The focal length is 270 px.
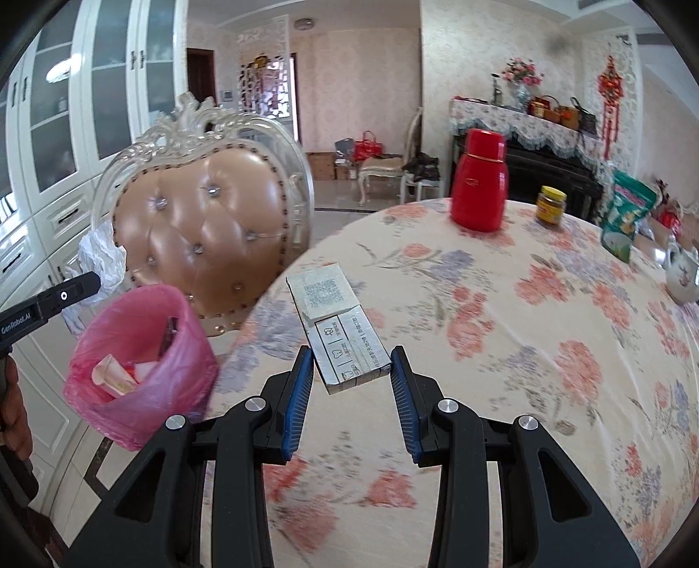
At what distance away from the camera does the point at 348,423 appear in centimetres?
23.6

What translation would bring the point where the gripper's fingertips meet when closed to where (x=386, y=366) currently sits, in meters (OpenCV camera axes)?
(0.014, -0.002, -0.015)

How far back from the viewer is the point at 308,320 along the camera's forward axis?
4.97 inches

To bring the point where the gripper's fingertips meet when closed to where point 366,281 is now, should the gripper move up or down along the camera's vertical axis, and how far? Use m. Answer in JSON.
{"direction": "up", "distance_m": 0.048}

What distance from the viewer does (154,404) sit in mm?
219

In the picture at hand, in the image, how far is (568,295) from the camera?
37.5 cm

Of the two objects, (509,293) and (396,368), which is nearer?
(396,368)

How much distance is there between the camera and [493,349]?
299mm

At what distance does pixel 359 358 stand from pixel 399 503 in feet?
0.532

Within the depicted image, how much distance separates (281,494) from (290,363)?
15.1cm

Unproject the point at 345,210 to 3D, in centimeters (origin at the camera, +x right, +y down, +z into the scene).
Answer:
(-6.3, -84.2, 281.5)

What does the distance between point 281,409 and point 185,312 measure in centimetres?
29.8

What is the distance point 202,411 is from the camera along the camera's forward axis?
287 millimetres

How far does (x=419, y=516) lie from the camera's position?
0.516 feet

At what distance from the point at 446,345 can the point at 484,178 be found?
406mm

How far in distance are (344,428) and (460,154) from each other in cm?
220.5

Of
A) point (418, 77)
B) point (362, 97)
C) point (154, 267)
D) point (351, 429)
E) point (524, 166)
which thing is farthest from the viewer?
point (362, 97)

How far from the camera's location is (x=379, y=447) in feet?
0.704

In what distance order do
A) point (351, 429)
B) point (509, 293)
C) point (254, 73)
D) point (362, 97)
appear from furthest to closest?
point (362, 97) > point (254, 73) > point (509, 293) > point (351, 429)

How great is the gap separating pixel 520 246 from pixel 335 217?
7.638 ft

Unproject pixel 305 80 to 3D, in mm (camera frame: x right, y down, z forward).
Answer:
(-693, -3140, 3121)

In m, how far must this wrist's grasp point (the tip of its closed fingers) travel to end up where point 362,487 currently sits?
0.143

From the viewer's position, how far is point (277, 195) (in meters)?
0.535

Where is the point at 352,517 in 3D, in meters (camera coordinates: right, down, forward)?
(0.001, 0.186, 0.160)

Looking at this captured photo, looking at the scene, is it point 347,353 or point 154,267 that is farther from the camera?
point 154,267

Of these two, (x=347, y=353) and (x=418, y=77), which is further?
(x=418, y=77)

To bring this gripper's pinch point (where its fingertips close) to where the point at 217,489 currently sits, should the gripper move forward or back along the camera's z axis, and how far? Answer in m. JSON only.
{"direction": "back", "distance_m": 0.087}
